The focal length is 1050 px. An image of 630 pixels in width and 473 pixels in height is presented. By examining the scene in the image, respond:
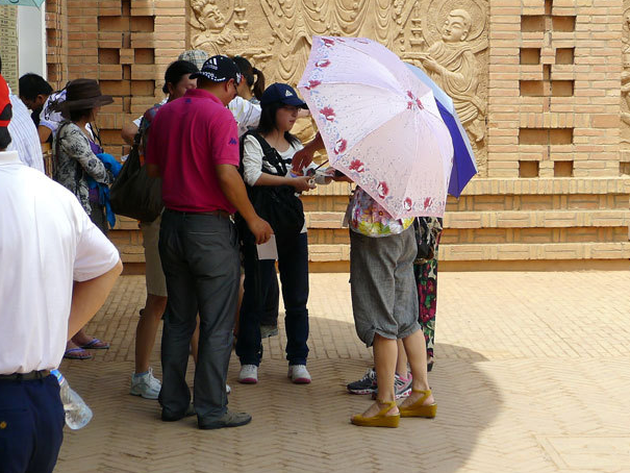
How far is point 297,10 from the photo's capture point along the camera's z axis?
12229 mm

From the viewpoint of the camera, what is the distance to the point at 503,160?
12162mm

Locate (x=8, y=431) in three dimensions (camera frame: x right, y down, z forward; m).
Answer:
(-0.84, 0.53, 2.82)

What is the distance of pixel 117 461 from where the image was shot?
5.65 metres

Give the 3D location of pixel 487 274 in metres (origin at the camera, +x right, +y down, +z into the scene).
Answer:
(1.97, 0.43, 12.00)

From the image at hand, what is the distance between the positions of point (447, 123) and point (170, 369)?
229 centimetres

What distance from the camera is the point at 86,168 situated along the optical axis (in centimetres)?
762

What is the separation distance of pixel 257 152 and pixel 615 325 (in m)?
4.03

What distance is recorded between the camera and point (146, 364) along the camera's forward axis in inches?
271

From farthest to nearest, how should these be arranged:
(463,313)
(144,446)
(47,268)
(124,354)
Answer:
(463,313) → (124,354) → (144,446) → (47,268)

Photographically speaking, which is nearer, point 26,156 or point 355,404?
point 26,156

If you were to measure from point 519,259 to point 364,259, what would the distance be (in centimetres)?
626

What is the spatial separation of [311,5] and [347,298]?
3.75 meters

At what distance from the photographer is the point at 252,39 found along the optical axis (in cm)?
1223

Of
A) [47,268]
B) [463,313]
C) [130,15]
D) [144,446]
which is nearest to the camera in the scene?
[47,268]

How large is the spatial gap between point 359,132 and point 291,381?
7.45 ft

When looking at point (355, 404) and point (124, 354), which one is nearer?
point (355, 404)

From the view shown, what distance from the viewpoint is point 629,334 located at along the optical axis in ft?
29.0

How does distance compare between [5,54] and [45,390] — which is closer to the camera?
[45,390]

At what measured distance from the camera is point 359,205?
20.1ft

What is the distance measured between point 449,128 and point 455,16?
598 centimetres

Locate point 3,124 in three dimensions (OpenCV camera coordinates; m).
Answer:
(-0.90, -0.32, 2.99)

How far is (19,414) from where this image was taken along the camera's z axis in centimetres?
283
